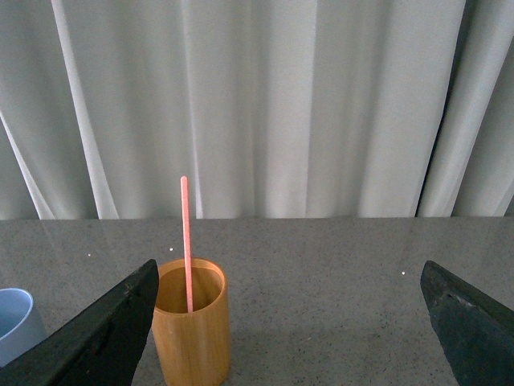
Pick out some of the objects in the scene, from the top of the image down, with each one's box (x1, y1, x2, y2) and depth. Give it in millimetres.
1. grey curtain: [0, 0, 514, 220], 551 mm
2. pink straw: [181, 176, 194, 313], 335 mm
3. orange cup: [152, 258, 230, 386], 303 mm
4. light blue cup: [0, 288, 47, 367], 303 mm

